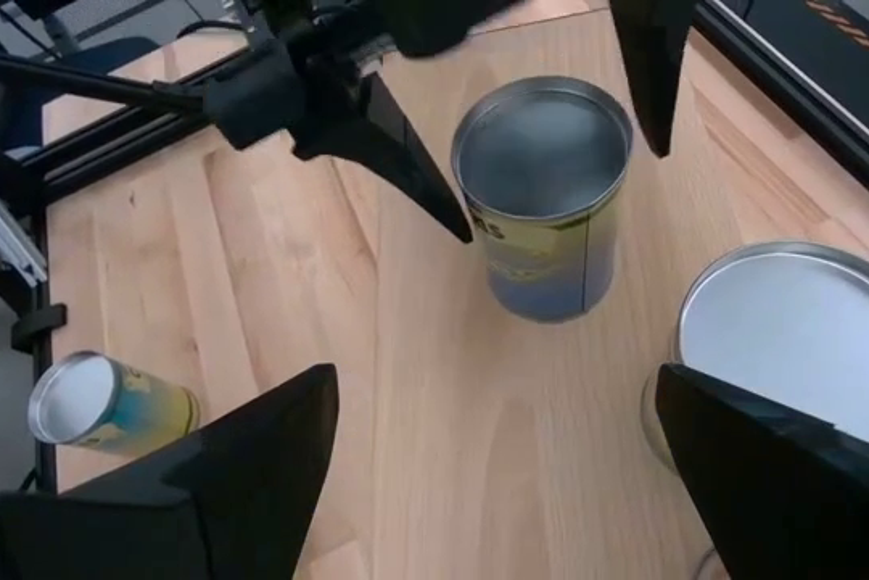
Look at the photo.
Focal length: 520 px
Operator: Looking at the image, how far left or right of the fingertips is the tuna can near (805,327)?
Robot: Right 9.4 cm.
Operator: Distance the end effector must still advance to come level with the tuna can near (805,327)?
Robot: Approximately 4.7 cm.
